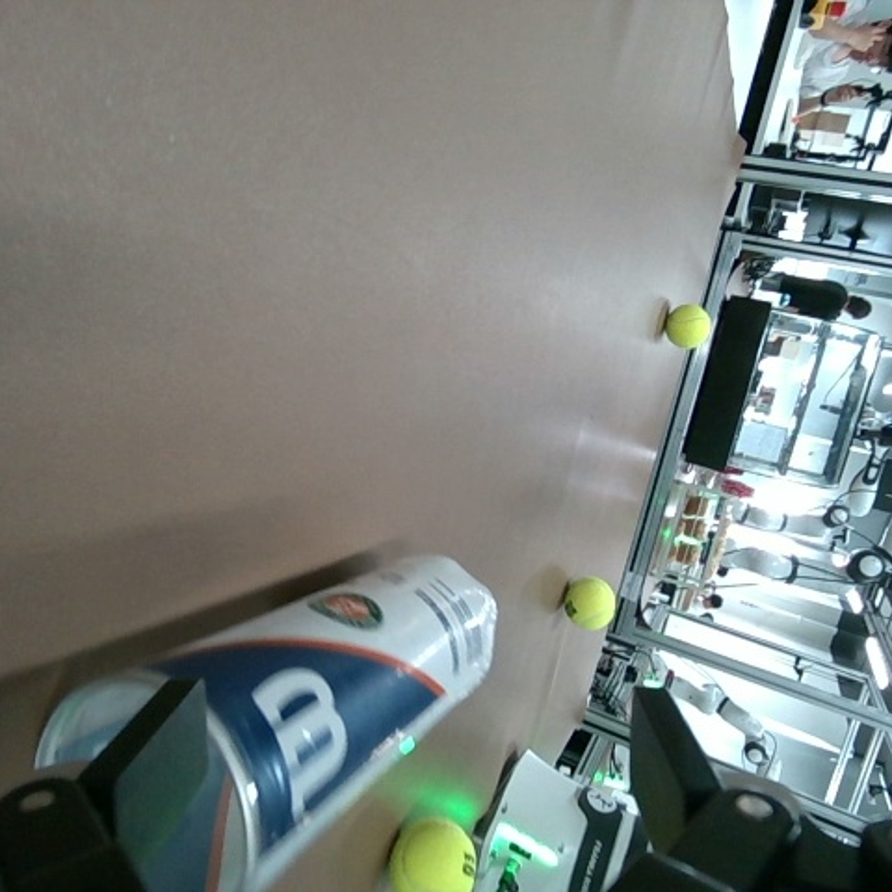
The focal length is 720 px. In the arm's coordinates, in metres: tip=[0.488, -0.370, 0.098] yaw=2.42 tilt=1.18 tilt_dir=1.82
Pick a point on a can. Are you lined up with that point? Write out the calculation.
Can: at (313, 697)
Going straight down, the gripper lands at: (87, 580)
Offset right in the image ≈ 0.021 m
Offset up in the image ≈ -0.047 m
Image right, in the arm's axes = (cos(yaw), sin(yaw)) = (cos(2.42), sin(2.42)) = (-0.751, 0.661)
Image up, in the arm's axes = (-sin(yaw), cos(yaw)) = (-0.661, -0.751)
Move = offset right × image right + offset up × image up = 0.021 × (-0.751, 0.661) + (-0.047) × (-0.661, -0.751) = (0.015, 0.049) m
Target = tip + move = (0.488, -0.370) + (0.015, 0.049) = (0.503, -0.321) m
Length of the move = √(0.015² + 0.049²) = 0.051 m
Lined up (within 0.02 m)? 0.051 ≥ 0.02, so no
